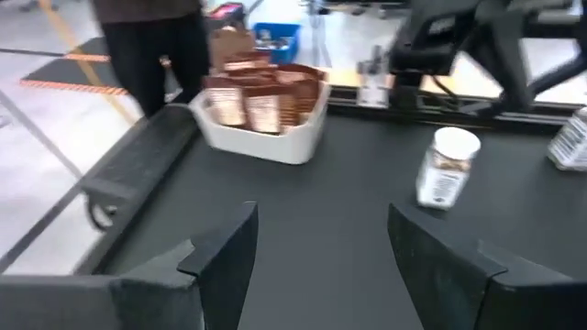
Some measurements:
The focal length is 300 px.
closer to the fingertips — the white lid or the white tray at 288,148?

the white lid

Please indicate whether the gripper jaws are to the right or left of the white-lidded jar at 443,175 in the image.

left

